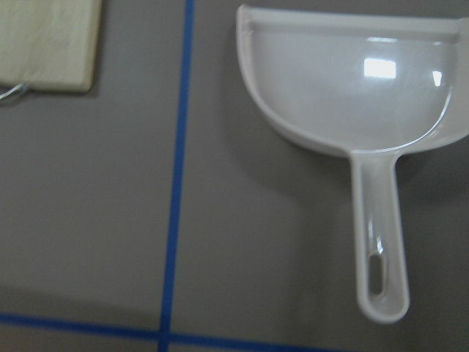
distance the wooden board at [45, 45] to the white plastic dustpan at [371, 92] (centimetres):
33.4
